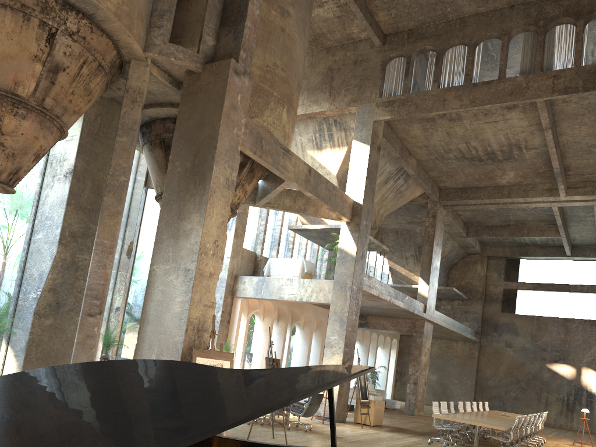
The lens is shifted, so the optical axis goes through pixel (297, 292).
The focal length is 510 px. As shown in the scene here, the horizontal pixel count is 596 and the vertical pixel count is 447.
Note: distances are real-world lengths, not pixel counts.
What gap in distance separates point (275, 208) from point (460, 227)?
13365 millimetres

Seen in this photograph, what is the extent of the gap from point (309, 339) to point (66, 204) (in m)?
12.6

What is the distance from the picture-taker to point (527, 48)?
44.0 feet

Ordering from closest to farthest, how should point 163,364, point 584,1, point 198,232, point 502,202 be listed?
point 163,364
point 198,232
point 584,1
point 502,202

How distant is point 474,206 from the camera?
69.6 ft

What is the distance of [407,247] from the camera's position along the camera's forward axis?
88.7 ft

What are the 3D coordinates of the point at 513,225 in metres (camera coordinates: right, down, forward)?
(10.40, -3.25, 24.74)

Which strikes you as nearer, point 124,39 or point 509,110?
point 124,39

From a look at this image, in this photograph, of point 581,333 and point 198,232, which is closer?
point 198,232

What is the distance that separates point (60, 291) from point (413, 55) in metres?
11.6

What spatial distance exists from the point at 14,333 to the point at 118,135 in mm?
4379

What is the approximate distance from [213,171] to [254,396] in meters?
7.41

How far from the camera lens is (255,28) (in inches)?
363

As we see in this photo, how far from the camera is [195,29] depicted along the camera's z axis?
10839 millimetres

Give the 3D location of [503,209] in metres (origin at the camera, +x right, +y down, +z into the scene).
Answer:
(9.09, -3.70, 22.67)

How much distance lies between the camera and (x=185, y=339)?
26.8ft

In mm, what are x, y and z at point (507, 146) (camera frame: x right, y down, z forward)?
(6853, -4772, 16753)

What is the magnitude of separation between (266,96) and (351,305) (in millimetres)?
6097

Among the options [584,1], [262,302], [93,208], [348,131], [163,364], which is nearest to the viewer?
[163,364]

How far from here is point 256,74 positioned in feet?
36.5

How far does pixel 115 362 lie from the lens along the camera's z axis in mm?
2108

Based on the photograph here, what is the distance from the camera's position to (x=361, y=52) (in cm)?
1574

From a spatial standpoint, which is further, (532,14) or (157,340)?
(532,14)
